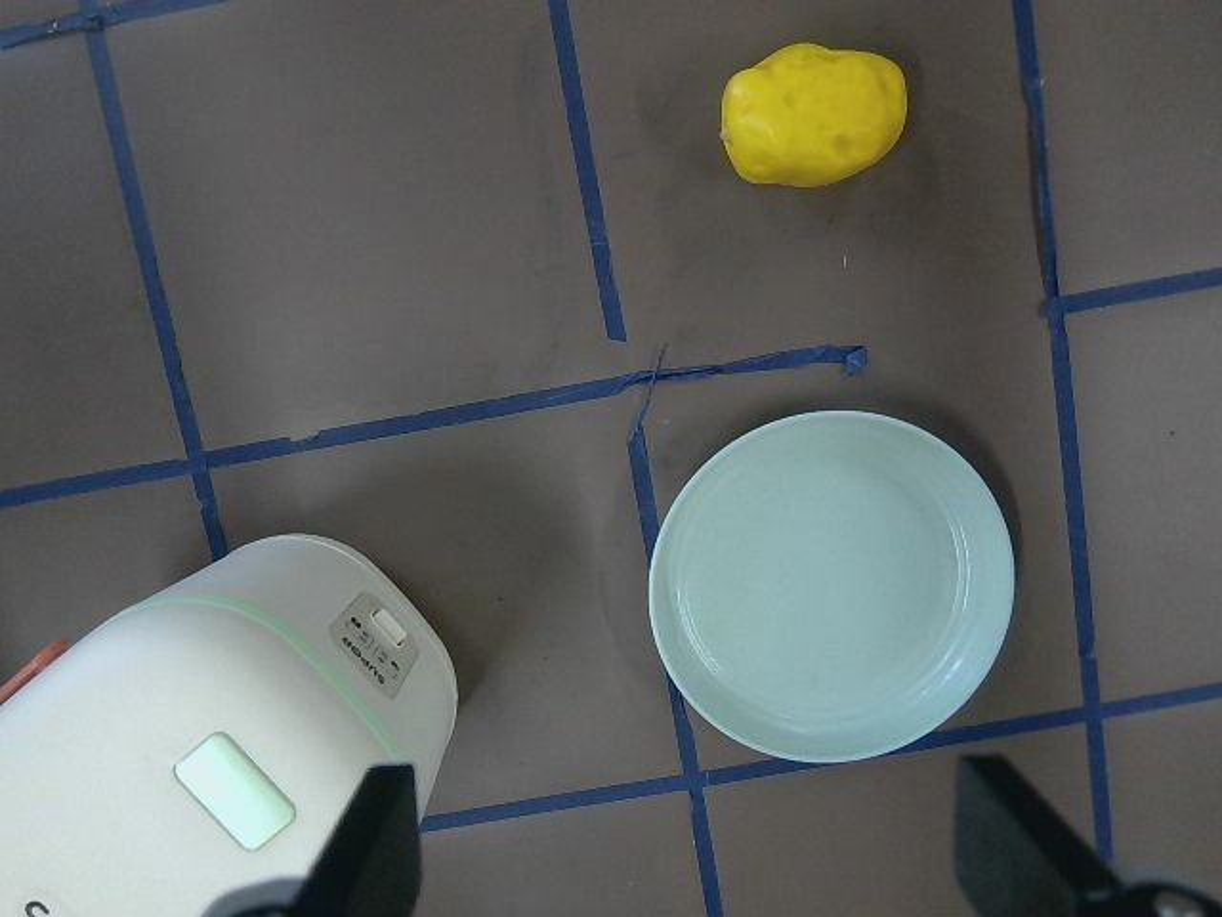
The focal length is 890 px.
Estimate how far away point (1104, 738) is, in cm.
51.7
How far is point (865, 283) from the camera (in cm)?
47.7
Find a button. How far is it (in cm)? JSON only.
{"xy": [235, 788], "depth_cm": 32.8}
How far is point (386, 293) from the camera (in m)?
0.481
